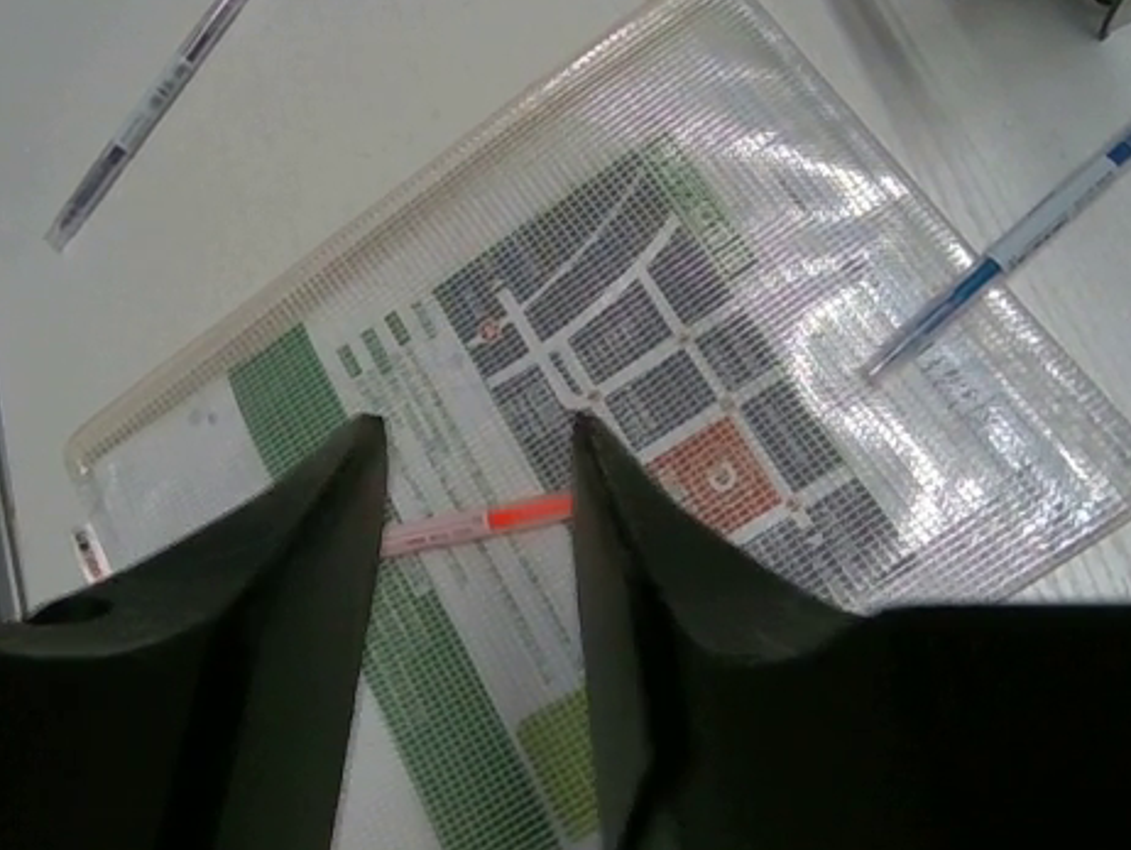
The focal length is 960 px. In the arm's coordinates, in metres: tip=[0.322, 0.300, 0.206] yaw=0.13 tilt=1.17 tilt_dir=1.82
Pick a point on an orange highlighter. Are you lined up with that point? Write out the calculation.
Orange highlighter: pixel (434, 532)
Spot straight below the gripper: (649, 525)
Offset right in the image ≈ -0.074 m
Offset up in the image ≈ -0.002 m
Image right, in the arm's axes = (cos(yaw), sin(yaw)) = (cos(0.13), sin(0.13)) = (0.992, 0.130)
Image up, in the arm's axes = (-sin(yaw), cos(yaw)) = (-0.130, 0.992)
Move = offset right × image right + offset up × image up = -0.074 × (0.992, 0.130) + (-0.002) × (-0.130, 0.992) = (-0.073, -0.012) m
Target = tip + move = (0.322, 0.300) + (-0.073, -0.012) = (0.249, 0.288) m
Length of the move = √((-0.073)² + (-0.012)²) = 0.074 m
Lined up (within 0.02 m)? 0.074 ≥ 0.02, so no
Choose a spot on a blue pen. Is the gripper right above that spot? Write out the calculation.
Blue pen: pixel (1075, 194)
Spot straight below the gripper: (649, 525)
Offset right in the image ≈ 0.140 m
Offset up in the image ≈ 0.099 m
Image right, in the arm's axes = (cos(yaw), sin(yaw)) = (cos(0.13), sin(0.13)) = (0.992, 0.130)
Image up, in the arm's axes = (-sin(yaw), cos(yaw)) = (-0.130, 0.992)
Move = offset right × image right + offset up × image up = 0.140 × (0.992, 0.130) + 0.099 × (-0.130, 0.992) = (0.126, 0.116) m
Target = tip + move = (0.322, 0.300) + (0.126, 0.116) = (0.448, 0.416) m
Length of the move = √(0.126² + 0.116²) = 0.171 m
Lined up (within 0.02 m)? 0.171 ≥ 0.02, so no
